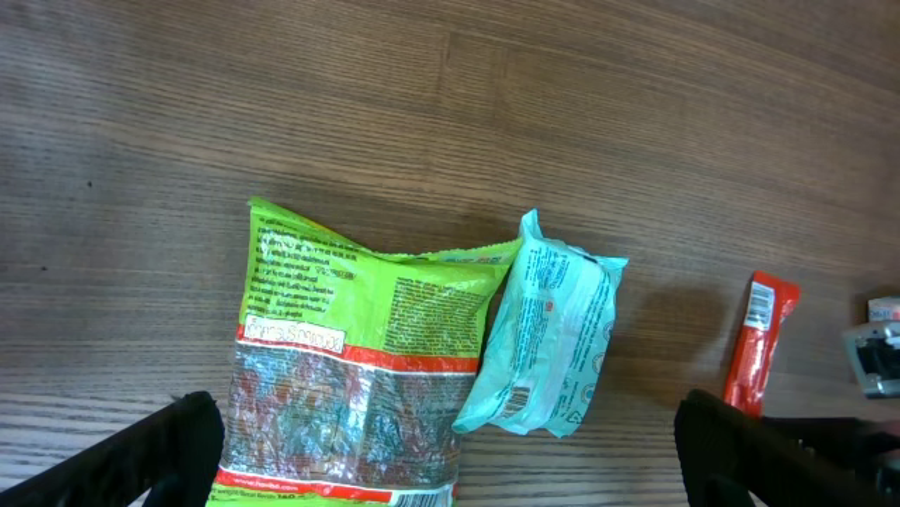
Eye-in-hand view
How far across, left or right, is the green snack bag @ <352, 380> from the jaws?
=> 5.0 cm to the left.
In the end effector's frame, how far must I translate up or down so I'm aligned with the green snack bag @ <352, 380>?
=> 8.7 cm down.
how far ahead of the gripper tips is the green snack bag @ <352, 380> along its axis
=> 10.9 cm.
